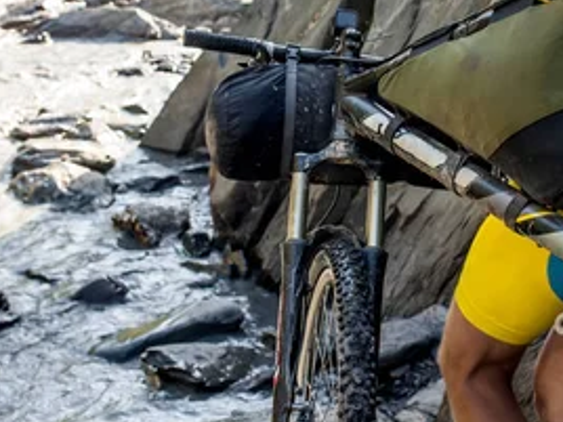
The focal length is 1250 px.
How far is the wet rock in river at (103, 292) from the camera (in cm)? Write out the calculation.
Opposite edges: (73, 293), (128, 292)
Actual span: about 38.7 cm
Span in pixels = sqrt((128 - 73)^2 + (293 - 292)^2) = 55 px
Depth = focal length * actual span / span in pixels = 1250 * 38.7 / 55 = 879.5 cm
